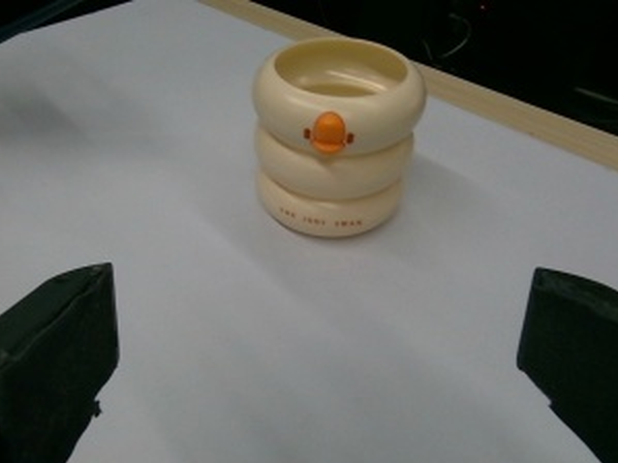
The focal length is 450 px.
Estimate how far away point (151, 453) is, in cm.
20.8
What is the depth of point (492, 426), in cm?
21.7
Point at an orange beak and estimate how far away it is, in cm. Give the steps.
Pixel: (337, 133)
Edges: (328, 112), (328, 151)
Span in pixels = 151 - 112 = 39 px
Actual span ≈ 2.0 cm
Depth = focal length * actual span / span in pixels = 450 * 2.0 / 39 = 23.1 cm
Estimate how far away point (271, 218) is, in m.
0.32
